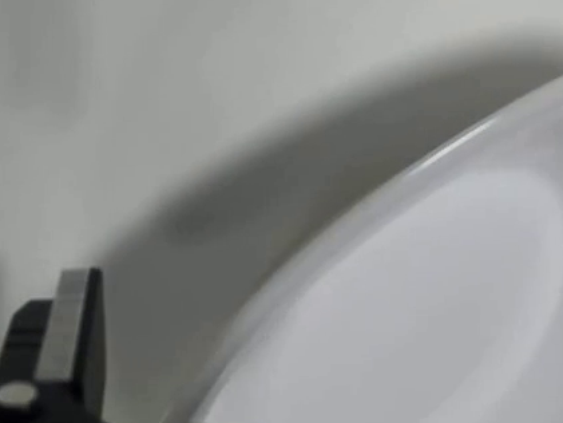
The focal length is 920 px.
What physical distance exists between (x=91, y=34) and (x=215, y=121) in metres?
0.033

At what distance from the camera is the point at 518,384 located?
283 mm

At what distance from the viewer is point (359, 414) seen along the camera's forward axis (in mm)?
252

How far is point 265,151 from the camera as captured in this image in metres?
0.184

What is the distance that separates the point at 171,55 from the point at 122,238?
38 mm

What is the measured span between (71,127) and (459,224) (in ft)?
0.363

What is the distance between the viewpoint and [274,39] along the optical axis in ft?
0.562

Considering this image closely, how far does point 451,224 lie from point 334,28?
70 mm

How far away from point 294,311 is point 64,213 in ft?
0.224

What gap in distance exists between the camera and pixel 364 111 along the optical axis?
195 mm

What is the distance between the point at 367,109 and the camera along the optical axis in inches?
7.69

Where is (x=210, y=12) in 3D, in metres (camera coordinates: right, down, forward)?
(-0.013, -0.035, 0.160)

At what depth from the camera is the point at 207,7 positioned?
15.9cm

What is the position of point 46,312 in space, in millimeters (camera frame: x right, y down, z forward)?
(-37, 16, 141)

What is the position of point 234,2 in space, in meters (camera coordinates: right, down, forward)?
(-0.009, -0.037, 0.162)

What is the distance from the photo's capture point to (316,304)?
21.6 centimetres

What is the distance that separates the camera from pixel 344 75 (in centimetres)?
18.7
